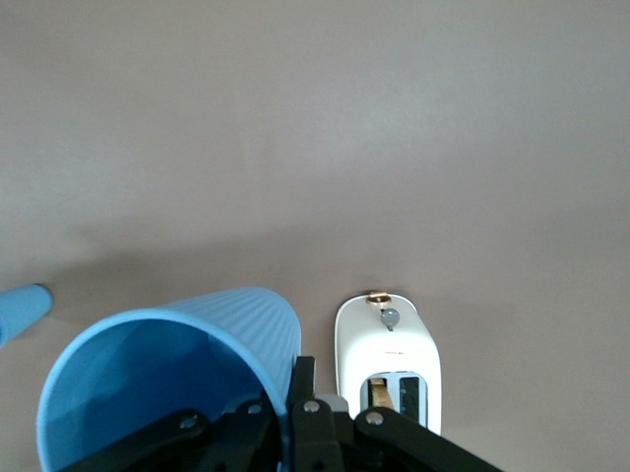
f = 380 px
The range from the camera to the point at (x=327, y=346) is 65.4 centimetres.
As the crow flies, the point at (x=445, y=45) to the point at (x=334, y=103) is 18.5 centimetres.
In this image, the depth of the point at (x=334, y=103) is roughly 58.3 centimetres.
The z-distance from the camera to the point at (x=426, y=257) is 62.2 centimetres.
The scene depth at the point at (x=541, y=124) is 58.0 centimetres.
Seen from the camera, the point at (x=335, y=184) lies at a depth of 60.5 centimetres.
